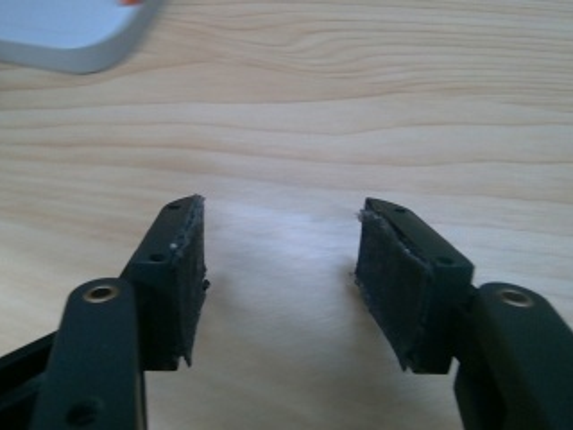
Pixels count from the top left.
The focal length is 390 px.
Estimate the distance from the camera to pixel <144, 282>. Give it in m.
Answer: 0.067 m from the camera.
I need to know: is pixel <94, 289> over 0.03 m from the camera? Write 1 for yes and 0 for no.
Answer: 1
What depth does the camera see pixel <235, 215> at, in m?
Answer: Its depth is about 0.125 m.
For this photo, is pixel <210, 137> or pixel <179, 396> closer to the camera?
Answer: Pixel <179, 396>, I think.
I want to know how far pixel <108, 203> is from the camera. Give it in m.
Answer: Estimated at 0.127 m.
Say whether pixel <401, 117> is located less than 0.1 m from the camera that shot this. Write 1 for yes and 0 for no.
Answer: 0
